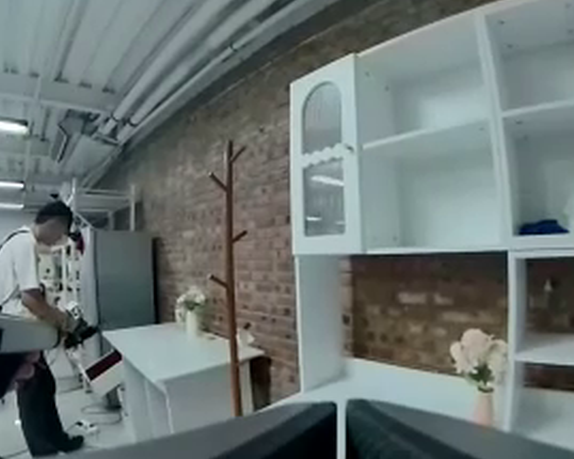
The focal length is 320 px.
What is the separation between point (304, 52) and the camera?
1624 mm

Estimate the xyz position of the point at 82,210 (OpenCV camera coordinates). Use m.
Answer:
(-2.279, -0.225, 3.376)

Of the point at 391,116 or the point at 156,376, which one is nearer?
the point at 391,116

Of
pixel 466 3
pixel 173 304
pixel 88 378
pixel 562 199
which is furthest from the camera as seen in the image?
pixel 173 304

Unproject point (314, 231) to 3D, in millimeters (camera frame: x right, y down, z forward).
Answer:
(91, 7, 1066)

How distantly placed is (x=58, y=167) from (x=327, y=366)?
5.075 metres

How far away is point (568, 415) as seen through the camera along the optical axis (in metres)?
0.610

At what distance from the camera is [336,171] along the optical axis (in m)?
1.011

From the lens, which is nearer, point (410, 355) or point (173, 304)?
point (410, 355)

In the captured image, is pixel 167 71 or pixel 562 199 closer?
pixel 562 199

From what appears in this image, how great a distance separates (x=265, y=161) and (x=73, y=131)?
2.893 meters

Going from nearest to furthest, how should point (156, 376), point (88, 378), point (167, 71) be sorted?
point (156, 376)
point (88, 378)
point (167, 71)

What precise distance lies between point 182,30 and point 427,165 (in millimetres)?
1585

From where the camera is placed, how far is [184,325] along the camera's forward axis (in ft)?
7.429

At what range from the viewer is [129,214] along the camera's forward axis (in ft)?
11.538

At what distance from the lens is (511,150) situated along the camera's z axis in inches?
27.41

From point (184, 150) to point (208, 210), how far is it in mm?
667

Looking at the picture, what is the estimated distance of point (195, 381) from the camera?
1.417m

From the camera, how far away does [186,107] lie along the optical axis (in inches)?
102.94

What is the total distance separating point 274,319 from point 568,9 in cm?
174.6

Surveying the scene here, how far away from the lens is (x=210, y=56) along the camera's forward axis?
1986 millimetres

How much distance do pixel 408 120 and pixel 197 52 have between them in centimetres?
150.6

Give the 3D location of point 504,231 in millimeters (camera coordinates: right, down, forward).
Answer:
(498, 1, 639)
